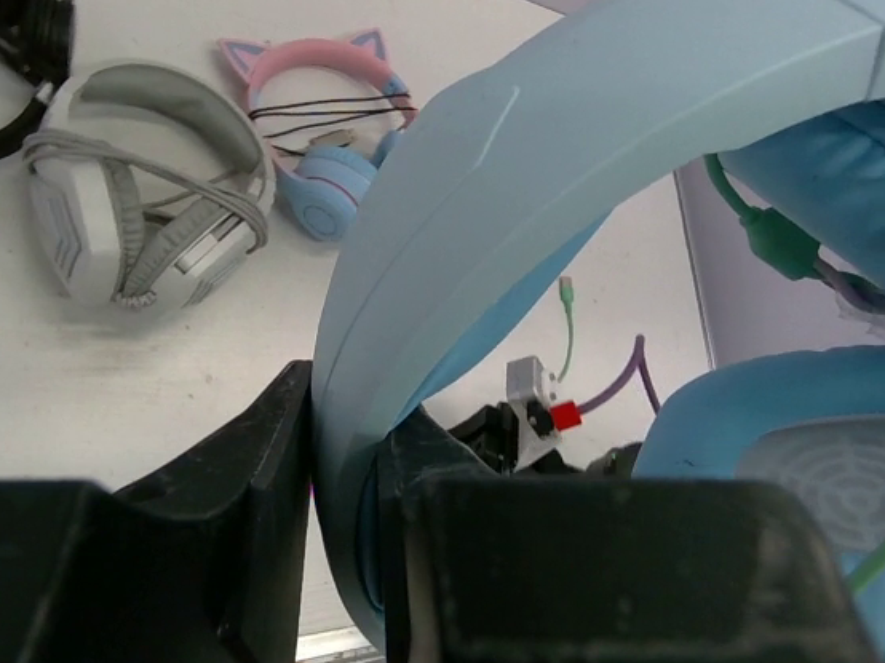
Please determine how far apart the headband at x=358, y=56 and the headphones at x=123, y=253 are. Answer in cm. Round it. Format: JSON -> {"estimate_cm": 33}
Farther one, the headphones at x=123, y=253 or the headband at x=358, y=56? Format: JSON -> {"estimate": "headband"}
Any idea how wide the headphones at x=123, y=253 is? Answer in cm. Round it. Format: JSON -> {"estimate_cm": 18}
